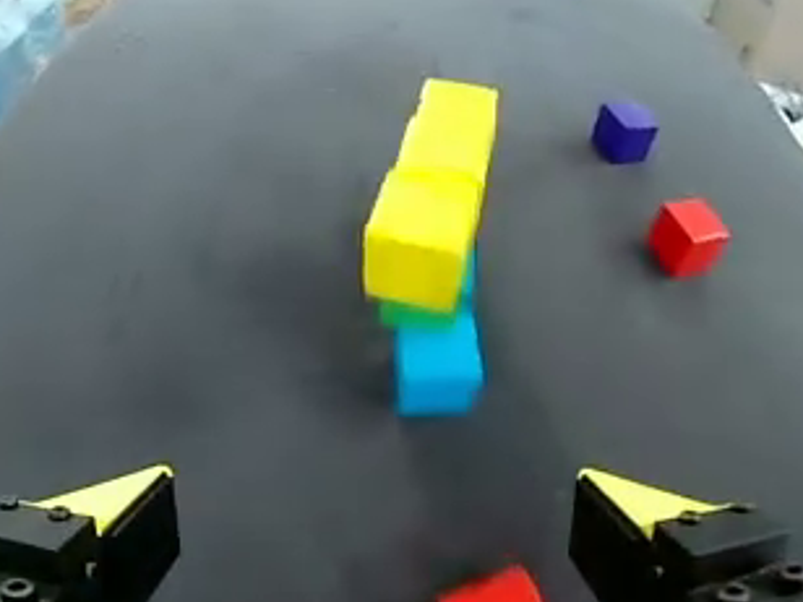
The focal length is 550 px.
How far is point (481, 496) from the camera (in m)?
0.197
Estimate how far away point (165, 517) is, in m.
0.094
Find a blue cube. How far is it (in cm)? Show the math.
Location: (436, 358)
Opposite edges: (398, 364), (481, 361)
Apparent span = sqrt((481 - 398)^2 + (364 - 361)^2) = 83 px
Actual span ≈ 3.1 cm
Distance = focal length * actual span / apparent span = 550 * 3.1 / 83 = 20.5 cm
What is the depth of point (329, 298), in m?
0.256
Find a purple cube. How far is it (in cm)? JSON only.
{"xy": [627, 129], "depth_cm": 30.7}
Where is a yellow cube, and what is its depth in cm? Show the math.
Location: (418, 233)
Opposite edges: (403, 304), (432, 174)
Apparent span = sqrt((432 - 403)^2 + (304 - 174)^2) = 133 px
Actual span ≈ 4.2 cm
Distance = focal length * actual span / apparent span = 550 * 4.2 / 133 = 17.4 cm
